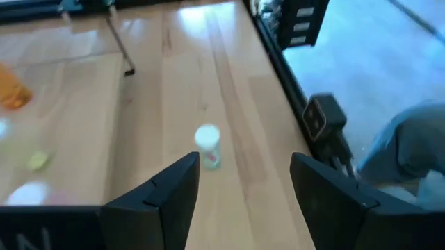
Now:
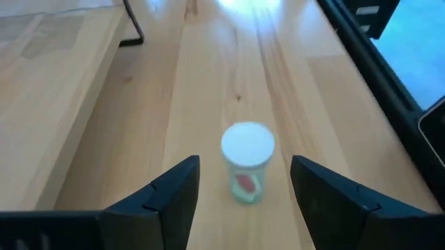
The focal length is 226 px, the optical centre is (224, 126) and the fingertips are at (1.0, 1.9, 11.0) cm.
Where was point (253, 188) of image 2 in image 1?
[215, 159]
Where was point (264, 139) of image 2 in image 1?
[219, 132]
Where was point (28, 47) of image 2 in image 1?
[63, 88]
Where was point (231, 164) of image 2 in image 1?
[201, 146]
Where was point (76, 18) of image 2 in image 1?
[90, 64]
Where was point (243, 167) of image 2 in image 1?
[208, 148]
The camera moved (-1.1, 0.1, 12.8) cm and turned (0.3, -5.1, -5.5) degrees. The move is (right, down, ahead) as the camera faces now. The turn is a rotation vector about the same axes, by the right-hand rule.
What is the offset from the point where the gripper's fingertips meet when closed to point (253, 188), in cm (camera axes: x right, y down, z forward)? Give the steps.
Same point in image 1: (215, 159)
Lens distortion: small
Without the rotation = (215, 159) rotated by (-0.3, 5.1, 5.5) degrees = (232, 160)
Shift in y = 160 - 188 = -28 px
Pixels from centre = 160 - 126 = 34 px
Depth = (focal length · move down - pixels from centre · move ahead) / shift = (226 · 0.1 - 34 · 12.8) / (-28) = (22.6 - 435.2) / (-28) = -412.6 / (-28) = 14.7 cm
Right of the camera = (x - centre x) · depth / focal length = (253 - 224) · 14.7 / 226 = 1.9 cm
Down from the camera = (y - centre y) · depth / focal length = (188 - 126) · 14.7 / 226 = 4.0 cm
From the fingertips = (right, down, depth) - fingertips = (1.9, 4.0, 14.7) - (1.0, 1.9, 11.0) = (0.9, 2.1, 3.7) cm
If I closed now, would that point be between the fingertips? no
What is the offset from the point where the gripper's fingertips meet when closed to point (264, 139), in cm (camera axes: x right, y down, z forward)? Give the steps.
Same point in image 1: (219, 132)
Lens distortion: small, but the point shifts too little to triangulate reliably
Depth by eye ≈ 11.5 cm
Right of the camera = (x - centre x) · depth / focal length = (264 - 224) · 11.5 / 226 = 2.0 cm
Down from the camera = (y - centre y) · depth / focal length = (139 - 126) · 11.5 / 226 = 0.7 cm
From the fingertips = (right, down, depth) - fingertips = (2.0, 0.7, 11.5) - (1.0, 1.9, 11.0) = (1.0, -1.2, 0.5) cm
If I closed now, would that point be between the fingertips? maybe
